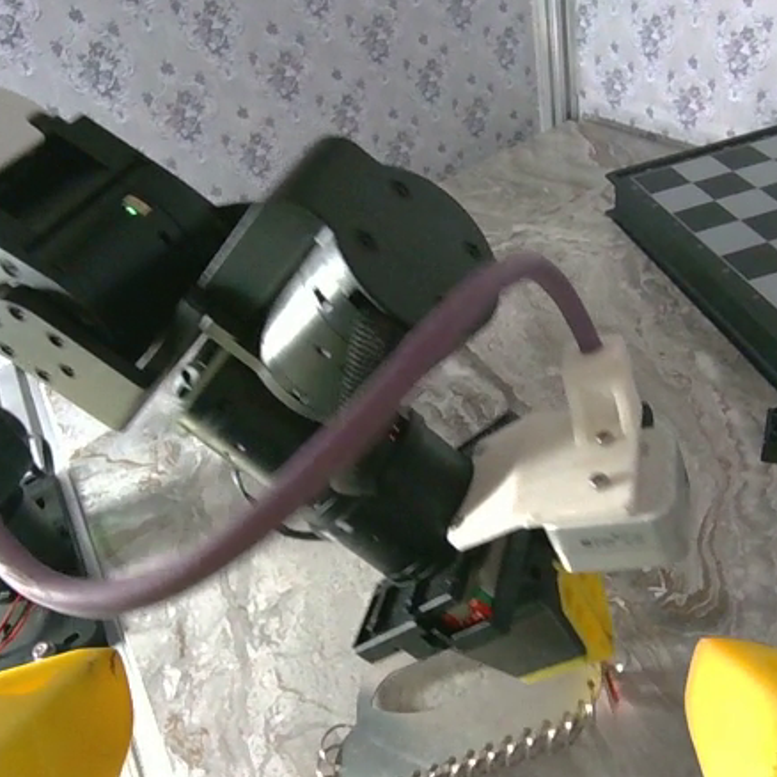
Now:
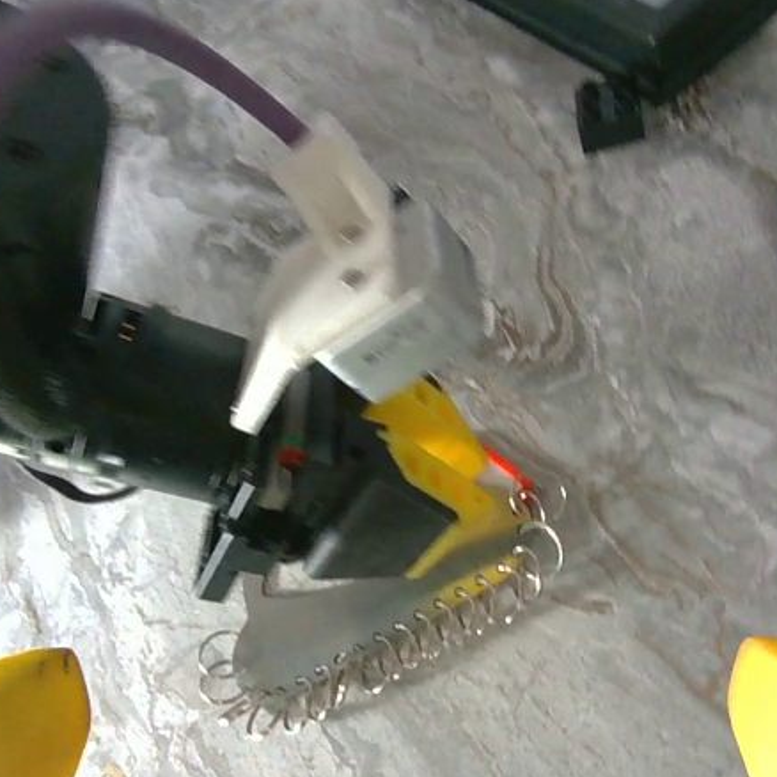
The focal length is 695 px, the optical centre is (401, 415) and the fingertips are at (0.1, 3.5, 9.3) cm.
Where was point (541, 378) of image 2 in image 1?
[682, 623]
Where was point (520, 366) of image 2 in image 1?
[666, 606]
